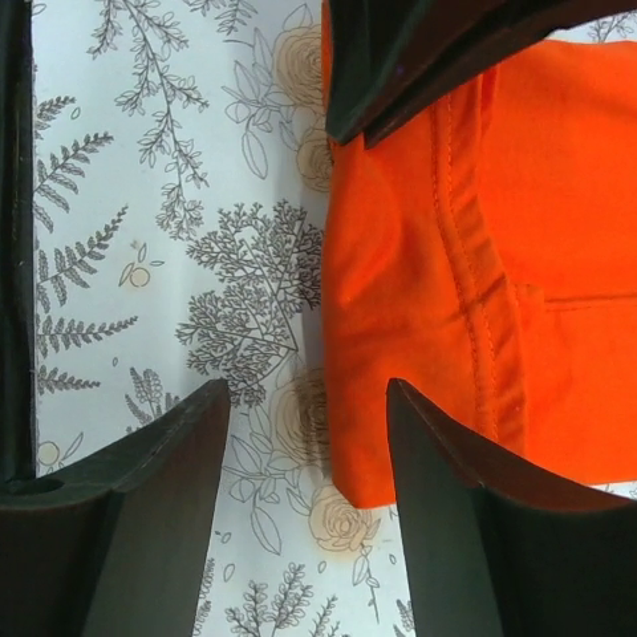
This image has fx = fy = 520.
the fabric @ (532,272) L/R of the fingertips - Right
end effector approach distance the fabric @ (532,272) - 8 centimeters
